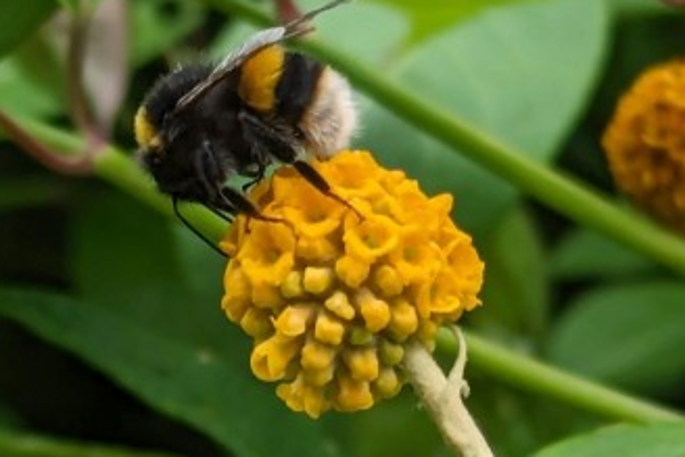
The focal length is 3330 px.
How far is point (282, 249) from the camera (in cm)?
21.8
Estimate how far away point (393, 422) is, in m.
0.352
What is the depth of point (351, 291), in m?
0.215
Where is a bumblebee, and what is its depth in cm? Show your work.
Position in the image: (243, 119)
Edge pixels: (145, 167), (337, 74)
Size in the image = √((337 − 145)² + (167 − 74)²) = 213 px
Real size ≈ 1.6 cm
Distance from the camera = focal length × real size ÷ size in the image = 3330 × 1.6 ÷ 213 = 25.0 cm
